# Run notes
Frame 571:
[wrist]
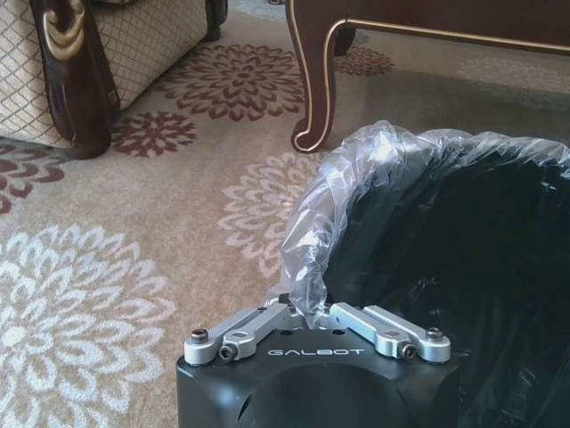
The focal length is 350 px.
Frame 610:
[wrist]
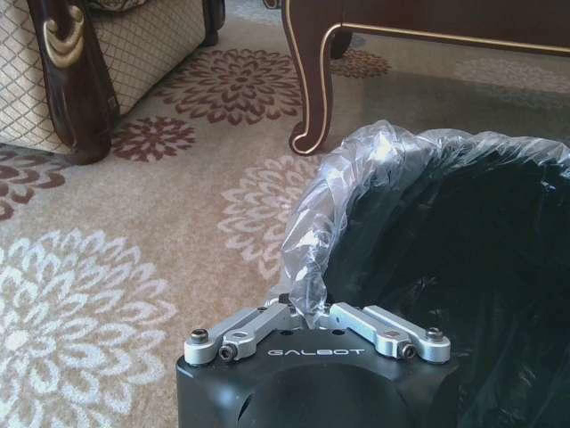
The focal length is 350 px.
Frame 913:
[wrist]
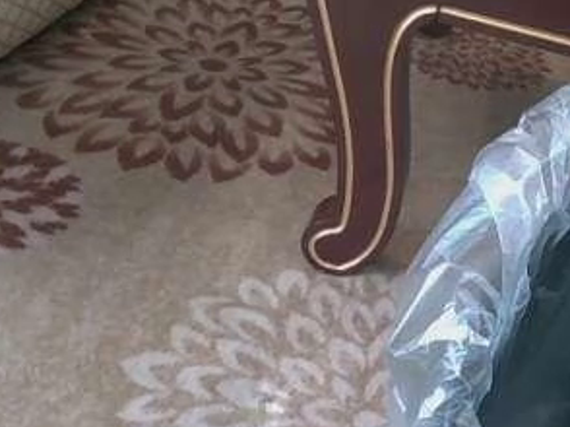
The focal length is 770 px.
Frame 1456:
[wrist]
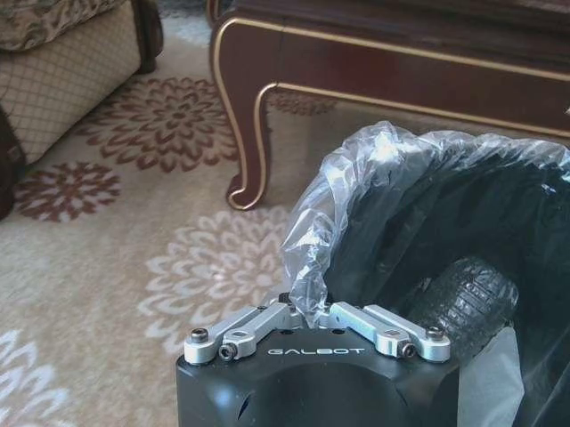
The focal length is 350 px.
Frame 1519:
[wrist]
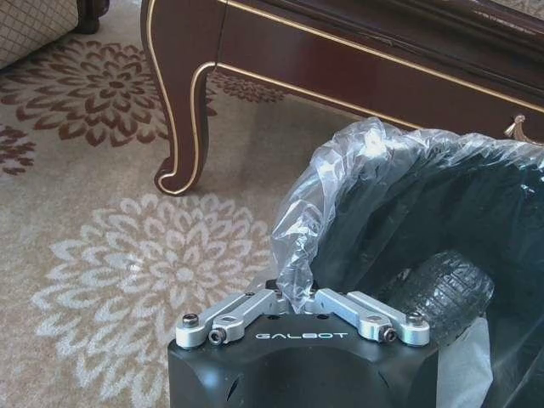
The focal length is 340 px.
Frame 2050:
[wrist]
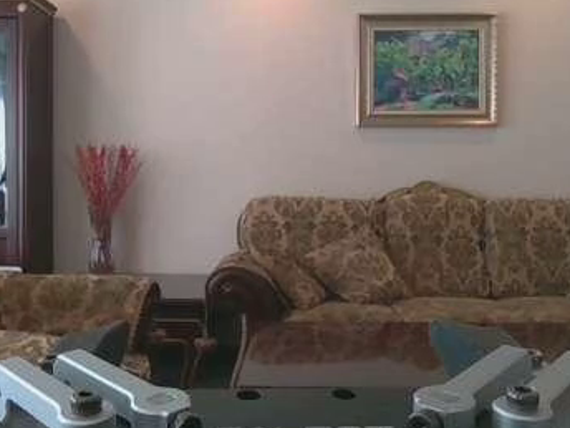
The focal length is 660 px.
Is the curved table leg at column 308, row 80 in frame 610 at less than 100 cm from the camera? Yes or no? yes
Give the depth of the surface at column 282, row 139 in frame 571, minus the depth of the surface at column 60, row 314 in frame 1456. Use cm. 33.9 cm
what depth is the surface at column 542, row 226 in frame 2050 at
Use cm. 343.3 cm
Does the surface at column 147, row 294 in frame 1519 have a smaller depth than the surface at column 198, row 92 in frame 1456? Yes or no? yes
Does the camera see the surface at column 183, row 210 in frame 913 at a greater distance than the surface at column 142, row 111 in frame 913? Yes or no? no
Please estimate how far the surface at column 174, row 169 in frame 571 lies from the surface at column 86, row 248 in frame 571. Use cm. 26.5 cm
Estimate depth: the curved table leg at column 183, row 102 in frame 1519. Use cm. 58.1 cm
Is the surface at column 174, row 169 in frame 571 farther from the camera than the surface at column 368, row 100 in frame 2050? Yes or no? no
